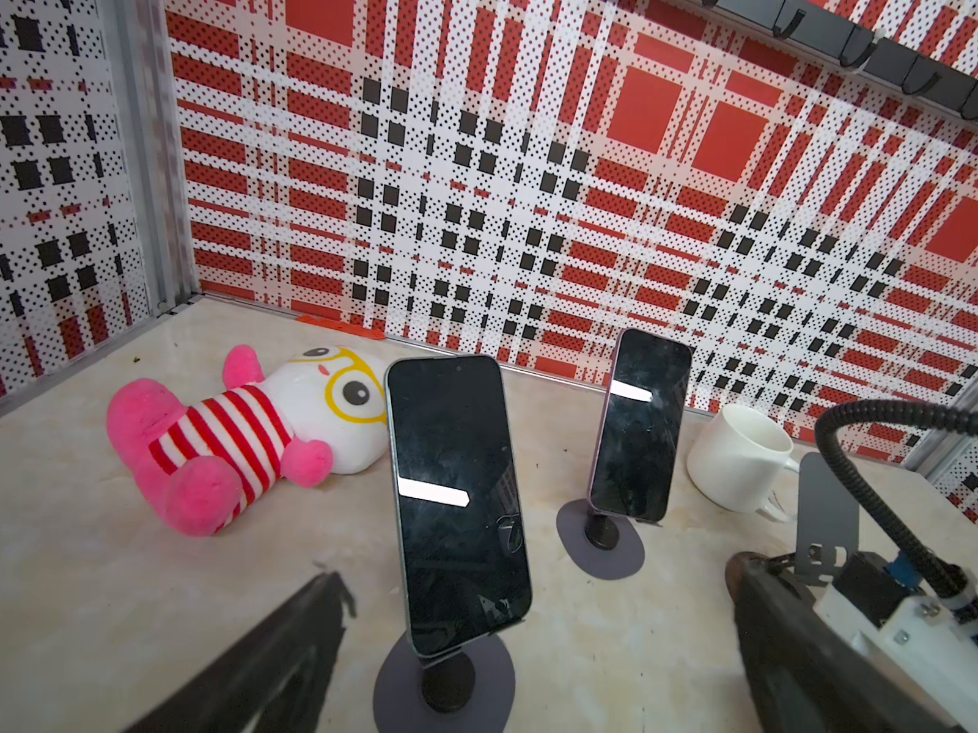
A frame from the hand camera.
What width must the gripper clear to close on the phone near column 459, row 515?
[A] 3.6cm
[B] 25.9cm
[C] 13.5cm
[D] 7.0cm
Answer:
[D]
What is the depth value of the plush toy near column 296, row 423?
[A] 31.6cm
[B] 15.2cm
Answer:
[A]
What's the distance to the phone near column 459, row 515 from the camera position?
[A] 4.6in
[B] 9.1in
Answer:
[B]
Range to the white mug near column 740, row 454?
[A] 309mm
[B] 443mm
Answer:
[B]
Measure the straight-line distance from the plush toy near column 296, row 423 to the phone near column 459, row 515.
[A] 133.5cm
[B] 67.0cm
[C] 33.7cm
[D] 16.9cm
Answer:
[D]
